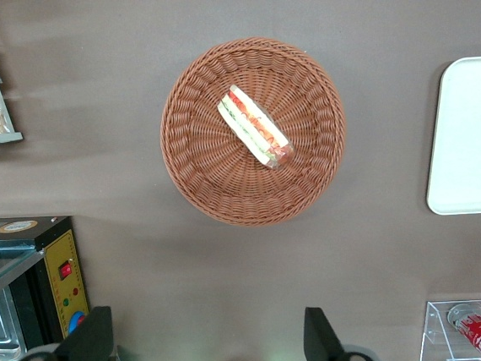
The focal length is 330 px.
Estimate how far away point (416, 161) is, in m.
0.581
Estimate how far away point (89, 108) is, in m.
0.565
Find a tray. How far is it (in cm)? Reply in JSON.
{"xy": [470, 135], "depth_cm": 56.5}
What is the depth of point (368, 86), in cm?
54.6
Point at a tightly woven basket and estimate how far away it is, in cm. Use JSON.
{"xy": [208, 161], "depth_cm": 57.6}
